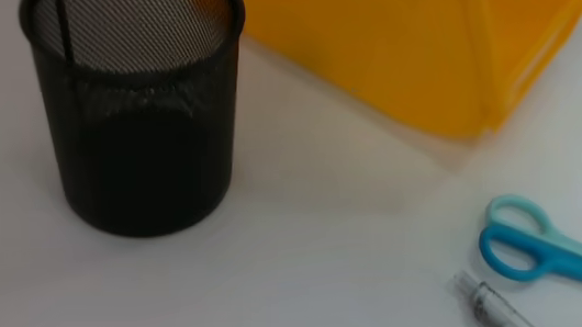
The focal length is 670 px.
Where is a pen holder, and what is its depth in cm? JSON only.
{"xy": [132, 90], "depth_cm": 24.1}
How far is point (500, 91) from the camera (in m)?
0.325
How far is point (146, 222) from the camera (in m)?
0.303
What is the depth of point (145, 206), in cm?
29.6
